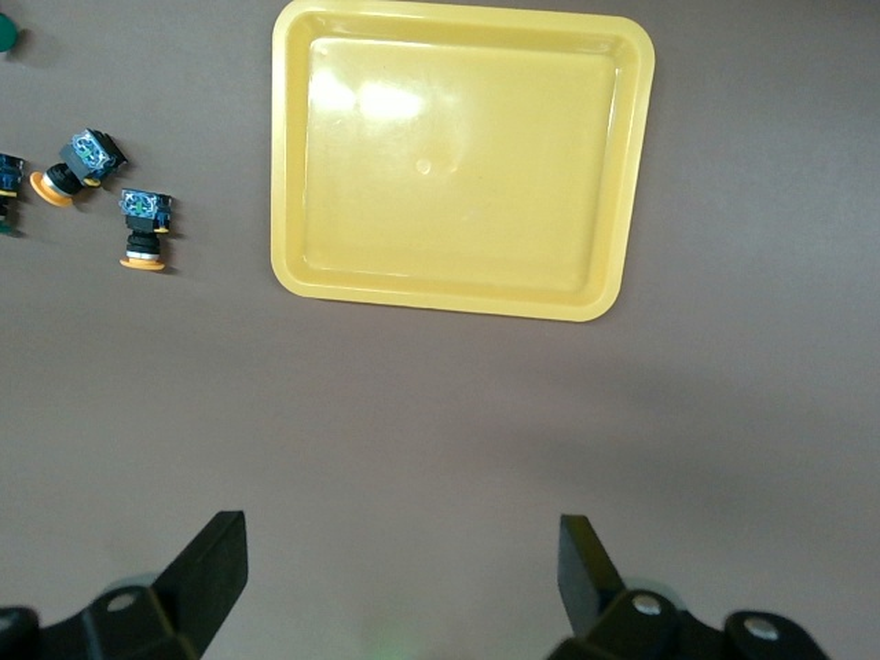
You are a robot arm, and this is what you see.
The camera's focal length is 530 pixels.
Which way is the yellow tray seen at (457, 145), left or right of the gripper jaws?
My answer: right.
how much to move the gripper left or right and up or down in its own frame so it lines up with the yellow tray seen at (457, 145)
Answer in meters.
It's 0.027 meters right and 0.196 meters up in the gripper's frame.
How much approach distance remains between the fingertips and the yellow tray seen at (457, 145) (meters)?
0.365 meters.
